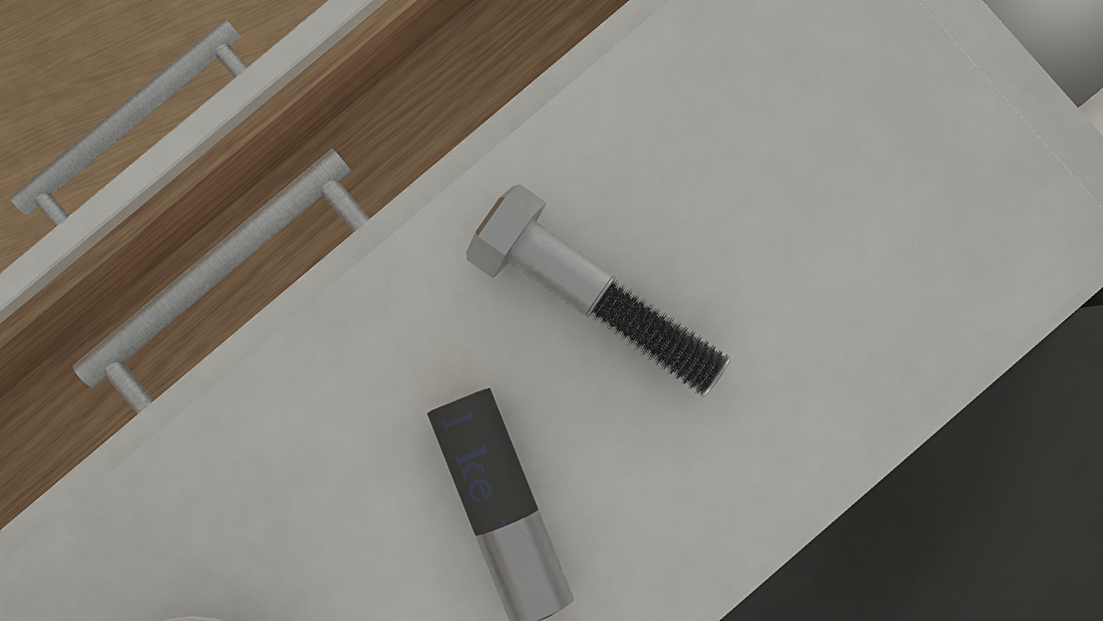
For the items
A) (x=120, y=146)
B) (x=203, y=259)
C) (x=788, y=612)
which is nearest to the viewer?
(x=203, y=259)

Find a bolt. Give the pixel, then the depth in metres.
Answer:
(587, 287), 0.381 metres

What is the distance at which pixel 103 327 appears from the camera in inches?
22.86

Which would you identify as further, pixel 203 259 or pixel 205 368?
pixel 203 259

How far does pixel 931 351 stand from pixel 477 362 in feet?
0.472

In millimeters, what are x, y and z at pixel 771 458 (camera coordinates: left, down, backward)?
(-70, 47, -398)

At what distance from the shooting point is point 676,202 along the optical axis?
1.323 feet

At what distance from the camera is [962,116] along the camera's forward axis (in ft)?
1.328

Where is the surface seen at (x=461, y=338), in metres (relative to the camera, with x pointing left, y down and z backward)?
(0.029, 0.009, -0.401)

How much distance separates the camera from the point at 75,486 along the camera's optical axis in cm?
41.6

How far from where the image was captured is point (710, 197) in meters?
0.403

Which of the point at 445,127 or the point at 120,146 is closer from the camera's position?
the point at 445,127

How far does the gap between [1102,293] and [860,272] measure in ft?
1.334

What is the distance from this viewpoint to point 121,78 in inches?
67.74

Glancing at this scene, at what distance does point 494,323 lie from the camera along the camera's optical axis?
0.401 metres

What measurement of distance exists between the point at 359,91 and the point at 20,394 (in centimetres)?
20.9

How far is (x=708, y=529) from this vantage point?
0.397 metres

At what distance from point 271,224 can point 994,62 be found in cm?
25.2
